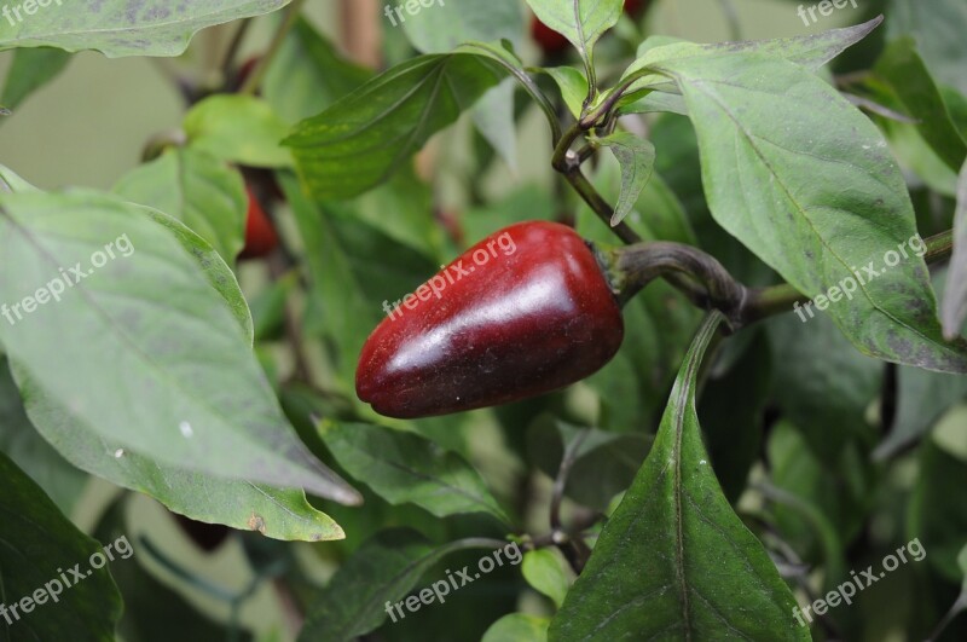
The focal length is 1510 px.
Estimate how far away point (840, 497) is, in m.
0.34
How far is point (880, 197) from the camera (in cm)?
20.5
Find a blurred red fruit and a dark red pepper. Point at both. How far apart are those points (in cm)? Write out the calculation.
Blurred red fruit: pixel (258, 231), depth ~ 33.8 cm
Dark red pepper: pixel (493, 328), depth ~ 21.5 cm
Gap in the image plane ~ 5.6 cm
Depth gap = 33.8 - 21.5 = 12.3 cm
Straight-line distance = sqrt(gap in the image plane**2 + depth gap**2) = sqrt(5.6**2 + 12.3**2) = 13.5 cm
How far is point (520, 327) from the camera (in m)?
0.22
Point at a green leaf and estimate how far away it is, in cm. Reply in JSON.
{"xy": [179, 481], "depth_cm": 21.3}
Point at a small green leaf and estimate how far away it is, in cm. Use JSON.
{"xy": [386, 122], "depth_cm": 25.0}
